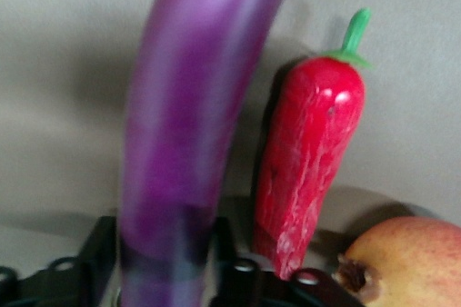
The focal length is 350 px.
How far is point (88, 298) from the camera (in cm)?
11.8
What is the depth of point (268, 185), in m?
0.148
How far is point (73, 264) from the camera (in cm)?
11.8
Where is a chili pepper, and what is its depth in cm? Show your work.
Position in the image: (316, 113)
Edges: (270, 127), (345, 150)
Size in pixels = √((345 - 270)² + (150 - 127)²) = 78 px
Real size ≈ 3.0 cm
Distance from the camera = focal length · real size / size in pixels = 350 · 3.0 / 78 = 13.5 cm
